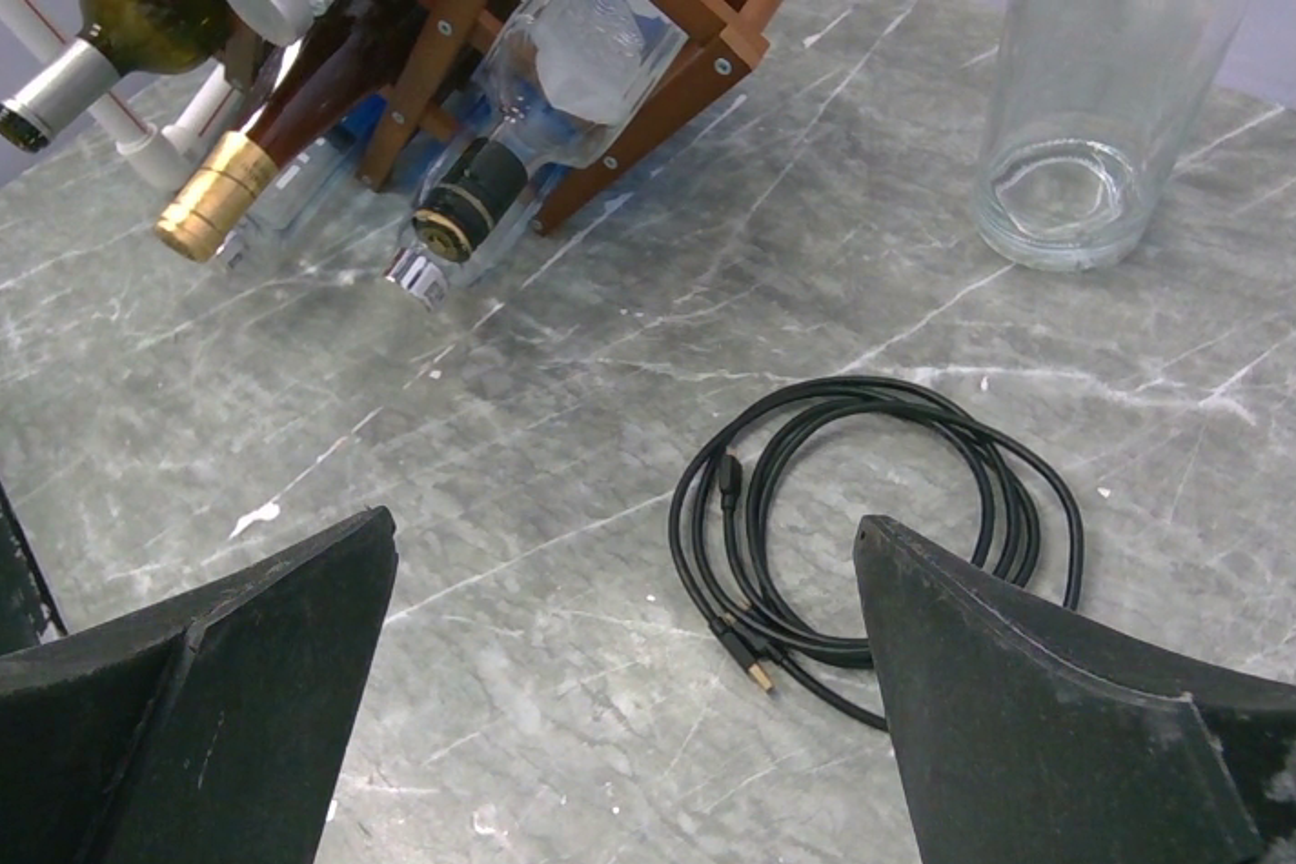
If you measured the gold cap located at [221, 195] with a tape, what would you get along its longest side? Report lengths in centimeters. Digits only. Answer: 6.6
